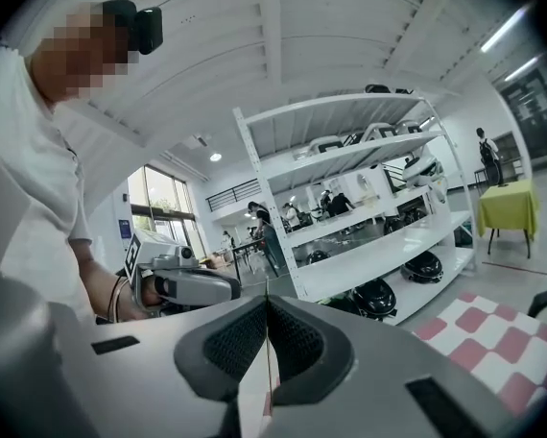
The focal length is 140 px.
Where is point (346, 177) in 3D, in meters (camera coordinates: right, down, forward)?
(2.648, -1.518, 4.892)

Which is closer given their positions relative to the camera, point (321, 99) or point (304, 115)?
point (321, 99)

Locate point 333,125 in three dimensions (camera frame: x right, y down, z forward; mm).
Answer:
(588, -917, 1244)

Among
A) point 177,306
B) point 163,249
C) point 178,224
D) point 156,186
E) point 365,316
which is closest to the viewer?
point 177,306

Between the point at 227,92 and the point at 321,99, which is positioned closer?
the point at 321,99

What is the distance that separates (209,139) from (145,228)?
3803 millimetres

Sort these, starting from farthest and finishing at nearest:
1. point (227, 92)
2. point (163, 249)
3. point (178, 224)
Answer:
point (178, 224)
point (227, 92)
point (163, 249)

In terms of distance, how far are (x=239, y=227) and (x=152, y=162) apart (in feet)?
16.820

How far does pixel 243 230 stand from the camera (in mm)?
7890

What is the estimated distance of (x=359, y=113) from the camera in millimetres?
1110

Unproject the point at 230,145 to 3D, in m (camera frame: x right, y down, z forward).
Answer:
(-1.792, -3.137, 5.708)

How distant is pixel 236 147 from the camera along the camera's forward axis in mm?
6001

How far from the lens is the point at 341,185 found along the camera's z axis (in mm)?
5348

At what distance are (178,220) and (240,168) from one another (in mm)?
3936

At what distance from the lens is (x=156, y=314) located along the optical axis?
147 mm

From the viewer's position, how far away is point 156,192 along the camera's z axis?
4178 mm

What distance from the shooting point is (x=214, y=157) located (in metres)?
6.030

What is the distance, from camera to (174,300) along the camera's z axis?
0.424ft

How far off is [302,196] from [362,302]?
22.588ft

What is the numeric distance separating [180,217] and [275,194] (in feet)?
16.947

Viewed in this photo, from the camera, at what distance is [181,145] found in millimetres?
4454

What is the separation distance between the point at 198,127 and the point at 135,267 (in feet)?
6.510
